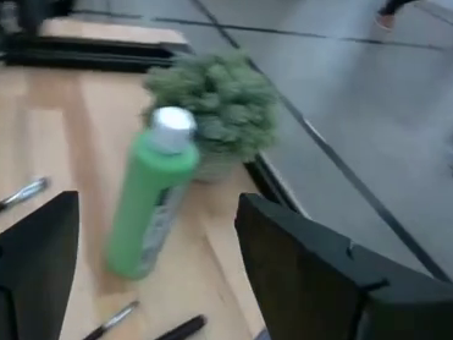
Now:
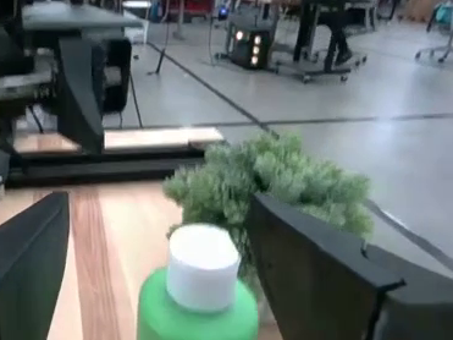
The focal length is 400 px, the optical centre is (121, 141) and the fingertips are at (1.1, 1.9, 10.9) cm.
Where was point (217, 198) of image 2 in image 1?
[178, 93]
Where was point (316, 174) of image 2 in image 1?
[248, 86]
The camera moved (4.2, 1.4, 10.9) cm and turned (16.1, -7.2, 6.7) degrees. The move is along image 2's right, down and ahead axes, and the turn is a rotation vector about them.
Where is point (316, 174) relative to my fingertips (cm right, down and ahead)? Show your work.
In image 1: (248, 86)
Lens distortion: small, but the shift is too small to rely on once the turn is undone
Estimated depth ≈ 27.1 cm
Right of the camera = (x - centre x) × depth / focal length = (316 - 121) × 27.1 / 400 = 13.2 cm
Down from the camera = (y - centre y) × depth / focal length = (174 - 141) × 27.1 / 400 = 2.2 cm
Offset = (right, down, depth) - fingertips = (13.2, 2.2, 27.1) - (1.1, 1.9, 10.9) = (12.1, 0.3, 16.2) cm
Is that point where the fingertips would close? no
